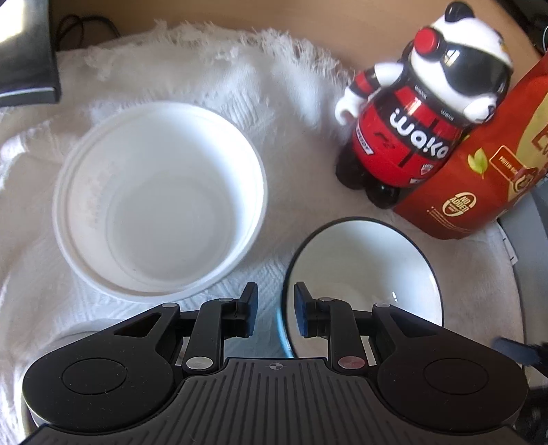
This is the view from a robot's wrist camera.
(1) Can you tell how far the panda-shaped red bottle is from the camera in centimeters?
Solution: 18.7
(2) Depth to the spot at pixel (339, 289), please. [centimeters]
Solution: 19.7
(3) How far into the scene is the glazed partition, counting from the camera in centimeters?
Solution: not in frame
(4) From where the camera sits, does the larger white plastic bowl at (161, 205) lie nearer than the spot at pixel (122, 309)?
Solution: no
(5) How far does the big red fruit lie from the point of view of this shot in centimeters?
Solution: can't see any big red fruit
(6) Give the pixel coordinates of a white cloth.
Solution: (205, 74)
